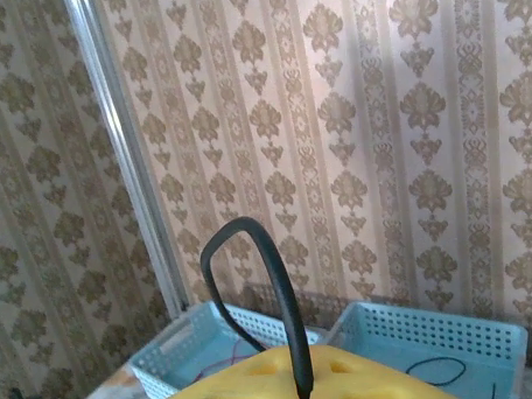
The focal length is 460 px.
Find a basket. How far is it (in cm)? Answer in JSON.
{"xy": [471, 358], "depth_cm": 75.2}
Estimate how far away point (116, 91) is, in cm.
94.9
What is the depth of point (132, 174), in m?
0.996
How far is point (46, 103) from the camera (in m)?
0.851
